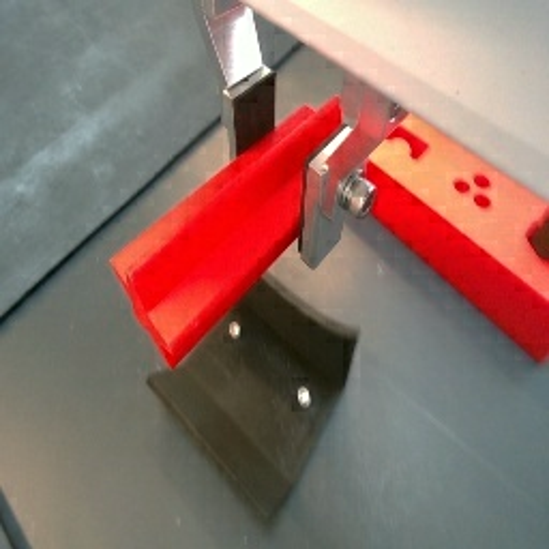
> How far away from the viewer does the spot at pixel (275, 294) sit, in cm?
26.5 cm
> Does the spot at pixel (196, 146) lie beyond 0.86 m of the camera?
No
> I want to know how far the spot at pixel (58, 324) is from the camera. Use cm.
32.5 cm
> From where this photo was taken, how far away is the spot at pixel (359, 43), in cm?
7.0 cm
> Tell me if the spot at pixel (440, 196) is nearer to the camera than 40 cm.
Yes
